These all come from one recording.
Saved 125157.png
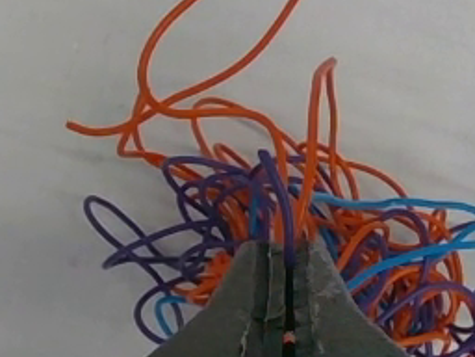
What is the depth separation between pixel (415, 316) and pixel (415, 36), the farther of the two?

About 6 cm.

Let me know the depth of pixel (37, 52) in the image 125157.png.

About 26 cm.

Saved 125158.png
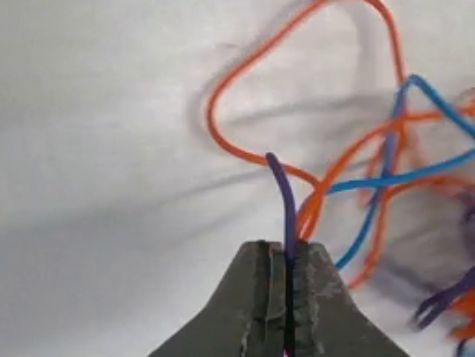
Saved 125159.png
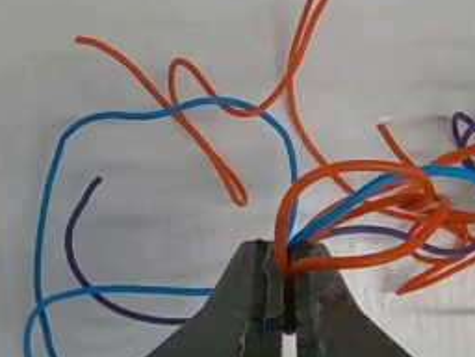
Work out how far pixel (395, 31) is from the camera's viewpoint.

About 24 cm.

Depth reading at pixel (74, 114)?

About 24 cm.

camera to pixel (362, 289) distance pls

About 24 cm.

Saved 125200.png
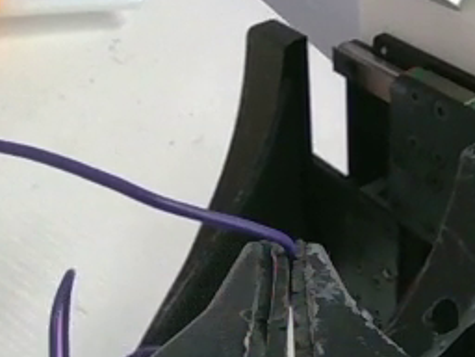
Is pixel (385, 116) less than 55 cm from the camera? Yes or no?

Yes.

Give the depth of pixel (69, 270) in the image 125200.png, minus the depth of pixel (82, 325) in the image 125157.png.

24 cm.

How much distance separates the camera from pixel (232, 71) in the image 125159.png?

About 24 cm.

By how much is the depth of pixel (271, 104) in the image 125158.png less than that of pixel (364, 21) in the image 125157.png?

7 cm.

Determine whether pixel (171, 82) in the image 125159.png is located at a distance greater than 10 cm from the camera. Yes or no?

Yes.

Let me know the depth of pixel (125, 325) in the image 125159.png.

About 23 cm.

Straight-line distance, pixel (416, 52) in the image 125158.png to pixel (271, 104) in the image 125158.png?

About 4 cm.

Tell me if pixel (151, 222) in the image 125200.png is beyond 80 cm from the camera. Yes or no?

No.

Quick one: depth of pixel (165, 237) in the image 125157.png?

About 25 cm.

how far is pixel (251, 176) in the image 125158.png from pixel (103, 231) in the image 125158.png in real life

About 4 cm.

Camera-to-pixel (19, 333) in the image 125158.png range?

About 19 cm.

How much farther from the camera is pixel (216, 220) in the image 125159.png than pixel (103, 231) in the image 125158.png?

5 cm.

